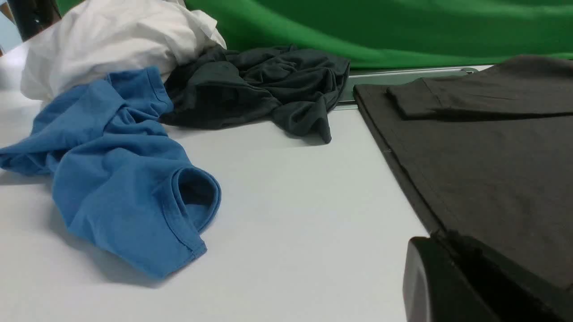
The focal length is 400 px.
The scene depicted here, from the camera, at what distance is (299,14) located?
0.576 metres

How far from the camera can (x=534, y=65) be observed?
566 millimetres

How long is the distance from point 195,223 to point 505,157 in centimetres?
30.9

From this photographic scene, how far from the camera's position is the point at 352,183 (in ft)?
1.275

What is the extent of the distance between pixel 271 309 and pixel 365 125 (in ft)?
0.914

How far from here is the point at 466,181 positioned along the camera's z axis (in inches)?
14.96

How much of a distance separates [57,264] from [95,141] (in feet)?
0.383

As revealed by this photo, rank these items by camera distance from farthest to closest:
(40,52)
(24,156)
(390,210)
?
(40,52)
(24,156)
(390,210)

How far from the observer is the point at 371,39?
59.9 centimetres

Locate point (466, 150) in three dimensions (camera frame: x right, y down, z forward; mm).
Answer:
(185, -16, 422)

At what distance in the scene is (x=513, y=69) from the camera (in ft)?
1.875

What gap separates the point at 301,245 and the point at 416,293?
0.221 metres

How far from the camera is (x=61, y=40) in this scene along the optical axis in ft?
1.529

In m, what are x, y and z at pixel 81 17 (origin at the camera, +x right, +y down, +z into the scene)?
(-0.238, -0.172, 0.468)

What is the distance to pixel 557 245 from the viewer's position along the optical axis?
0.310 meters

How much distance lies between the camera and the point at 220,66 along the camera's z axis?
484 millimetres

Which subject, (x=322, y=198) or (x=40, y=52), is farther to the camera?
(x=40, y=52)

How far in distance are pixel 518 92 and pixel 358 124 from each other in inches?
8.76

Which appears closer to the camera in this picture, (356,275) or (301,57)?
(356,275)

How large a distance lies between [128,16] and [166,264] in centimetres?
32.1

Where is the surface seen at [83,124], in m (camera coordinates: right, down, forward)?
(-0.205, -0.042, 0.409)

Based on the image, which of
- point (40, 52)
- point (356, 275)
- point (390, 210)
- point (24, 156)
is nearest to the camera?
point (356, 275)

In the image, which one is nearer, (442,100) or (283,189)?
(283,189)
